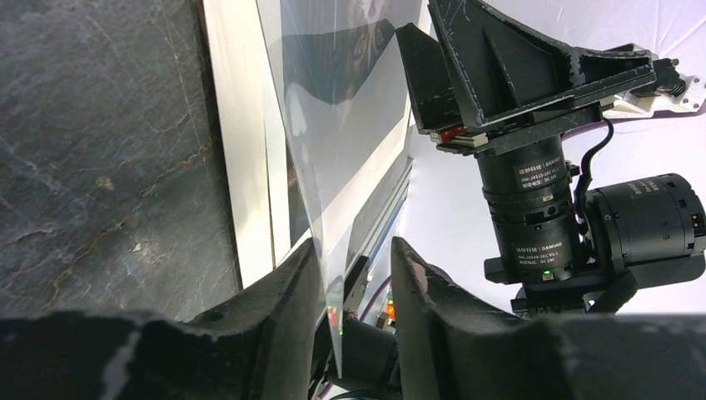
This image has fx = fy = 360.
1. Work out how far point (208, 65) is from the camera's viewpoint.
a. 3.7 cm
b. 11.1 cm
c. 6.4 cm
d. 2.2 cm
b.
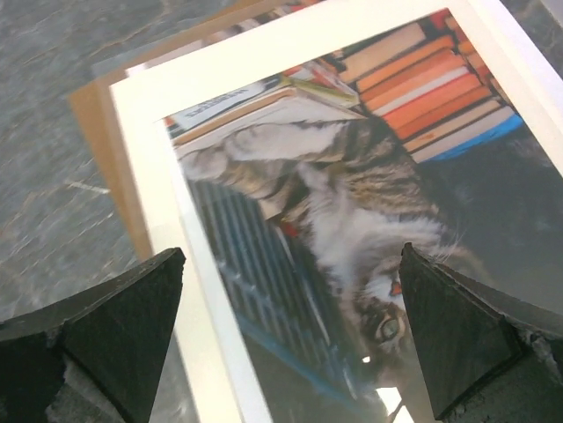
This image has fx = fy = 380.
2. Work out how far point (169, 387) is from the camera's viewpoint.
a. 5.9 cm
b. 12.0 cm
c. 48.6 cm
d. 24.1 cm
d.
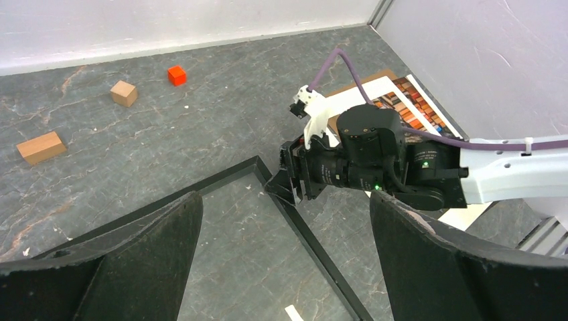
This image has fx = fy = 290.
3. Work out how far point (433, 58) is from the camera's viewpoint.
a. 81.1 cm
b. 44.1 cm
a.
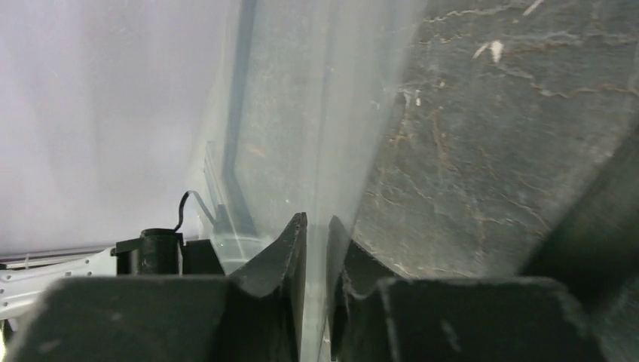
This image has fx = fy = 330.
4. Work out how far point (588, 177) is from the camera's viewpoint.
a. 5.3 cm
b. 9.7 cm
b.
